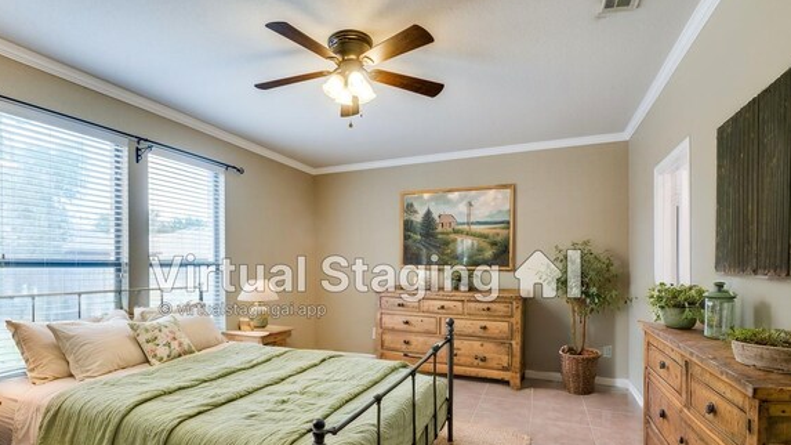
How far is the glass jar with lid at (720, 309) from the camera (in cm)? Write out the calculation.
Edges: (720, 281), (719, 339)
Physical size ~ 25.5 cm
Size in pixels = sqrt((720 - 719)**2 + (339 - 281)**2) = 58 px
Focal length ~ 420 px
Distance = focal length * physical size / size in pixels = 420 * 25.5 / 58 = 184.7 cm
